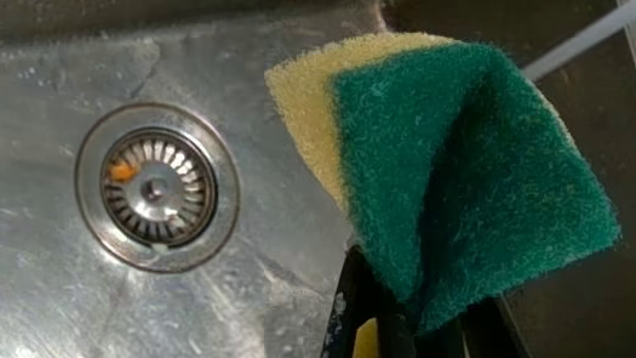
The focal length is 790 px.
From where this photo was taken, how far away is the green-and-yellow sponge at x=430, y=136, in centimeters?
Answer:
11.4 cm
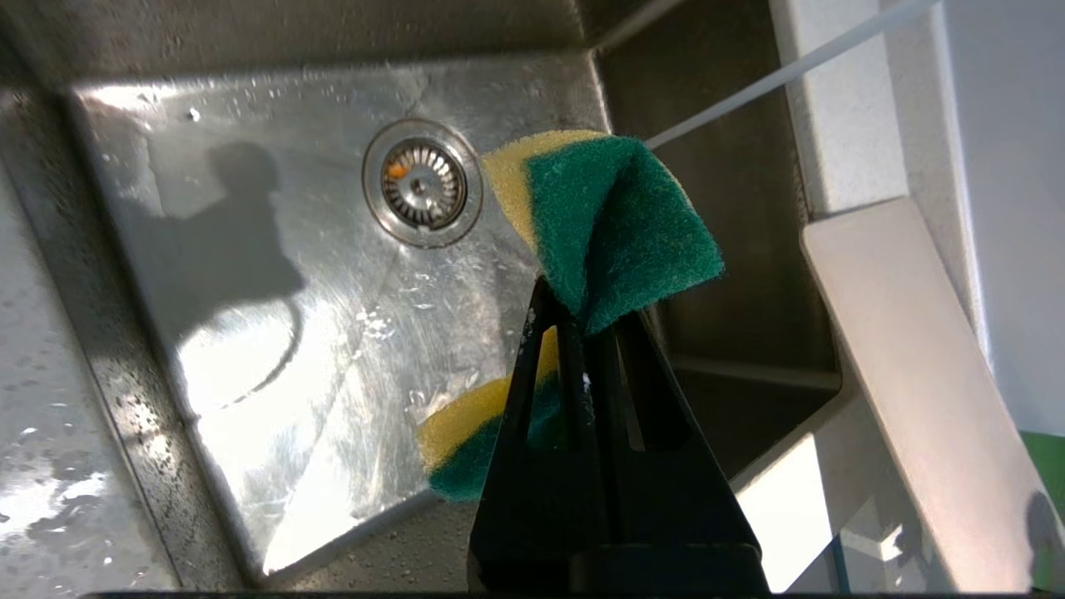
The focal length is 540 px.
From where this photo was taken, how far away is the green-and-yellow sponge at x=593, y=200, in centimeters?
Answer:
11.6 cm
